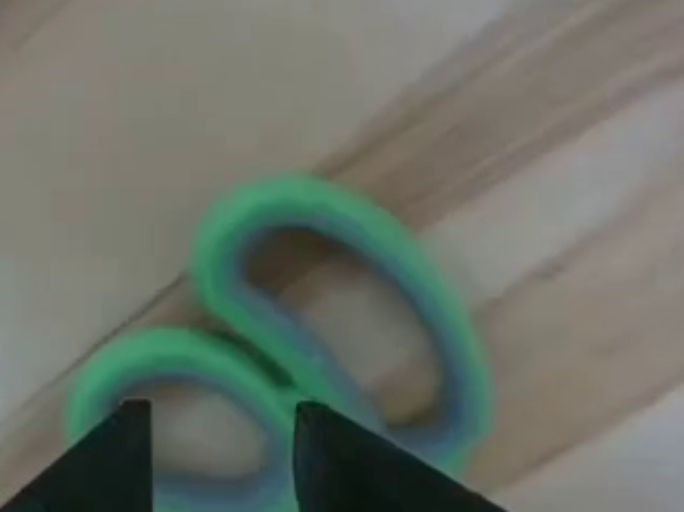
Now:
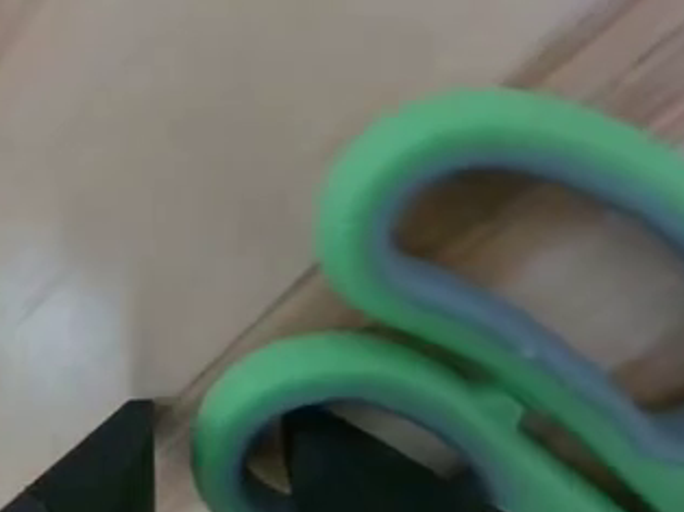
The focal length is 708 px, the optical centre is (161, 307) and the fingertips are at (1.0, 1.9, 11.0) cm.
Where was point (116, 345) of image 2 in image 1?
[9, 332]
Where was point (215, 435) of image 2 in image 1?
[84, 393]
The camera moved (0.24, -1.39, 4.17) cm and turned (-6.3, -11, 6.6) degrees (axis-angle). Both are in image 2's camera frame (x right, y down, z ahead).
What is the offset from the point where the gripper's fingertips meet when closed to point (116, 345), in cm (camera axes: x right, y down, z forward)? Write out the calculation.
Same point in image 1: (9, 332)
Lens distortion: small
Corrected for the turn = (9, 332) rotated by (6.3, 11, -6.6) degrees = (146, 264)
Disparity in y = 264 - 345 = -81 px
Pixels from centre = 264 - 307 = -43 px
Depth = (focal length * move down - pixels from centre * move ahead) / disparity = (708 * (-1.39) - (-43) * 4.17) / (-81) = (-984.12 - (-179.31)) / (-81) = -804.81 / (-81) = 9.9 cm
Right of the camera = (x - centre x) * depth / focal length = (116 - 161) * 9.9 / 708 = -0.6 cm
Down from the camera = (y - centre y) * depth / focal length = (345 - 307) * 9.9 / 708 = 0.5 cm
Offset = (right, down, depth) - fingertips = (-0.6, 0.5, 9.9) - (1.0, 1.9, 11.0) = (-1.6, -1.4, -1.1) cm
Between the fingers? maybe
